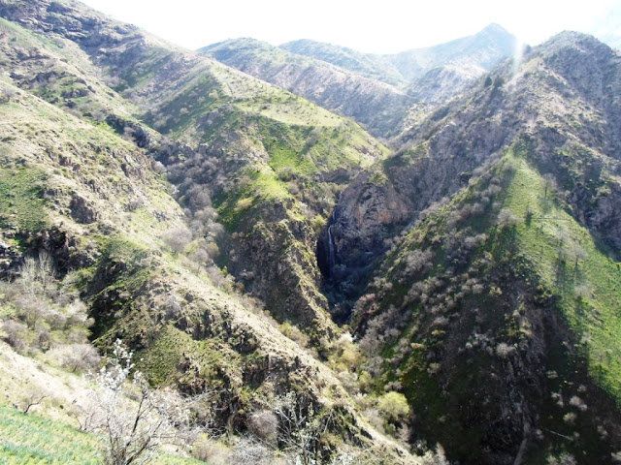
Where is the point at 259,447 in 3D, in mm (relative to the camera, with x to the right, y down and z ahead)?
(-5214, 21999, 36469)

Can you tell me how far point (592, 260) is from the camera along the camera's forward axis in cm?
6988

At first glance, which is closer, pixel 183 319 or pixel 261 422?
pixel 261 422

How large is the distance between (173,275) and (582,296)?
7295cm

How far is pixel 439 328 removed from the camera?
70.2 m

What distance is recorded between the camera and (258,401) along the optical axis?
4997 cm

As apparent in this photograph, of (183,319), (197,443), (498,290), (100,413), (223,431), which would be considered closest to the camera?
(100,413)

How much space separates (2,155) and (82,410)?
186 ft

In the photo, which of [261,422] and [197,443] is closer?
[197,443]

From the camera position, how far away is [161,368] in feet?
166

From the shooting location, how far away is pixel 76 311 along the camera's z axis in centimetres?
5412

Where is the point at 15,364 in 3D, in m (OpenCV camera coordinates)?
(-27.78, 12.45, 33.50)

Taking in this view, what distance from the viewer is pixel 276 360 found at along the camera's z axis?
2127 inches

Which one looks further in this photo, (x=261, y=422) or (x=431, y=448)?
(x=431, y=448)

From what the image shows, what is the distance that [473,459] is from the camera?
55.7 m

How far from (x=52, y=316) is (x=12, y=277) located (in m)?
10.8

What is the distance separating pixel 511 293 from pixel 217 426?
55.9 meters

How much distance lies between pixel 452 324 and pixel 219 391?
45.6 meters

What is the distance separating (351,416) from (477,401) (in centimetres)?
2286

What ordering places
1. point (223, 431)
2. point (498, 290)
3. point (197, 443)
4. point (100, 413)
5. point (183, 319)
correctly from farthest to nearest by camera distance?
point (498, 290) > point (183, 319) > point (223, 431) > point (197, 443) > point (100, 413)

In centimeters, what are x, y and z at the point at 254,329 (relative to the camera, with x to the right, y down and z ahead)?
(-906, 1584, 5788)

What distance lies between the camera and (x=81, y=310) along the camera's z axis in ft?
180

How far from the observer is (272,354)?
5462 centimetres
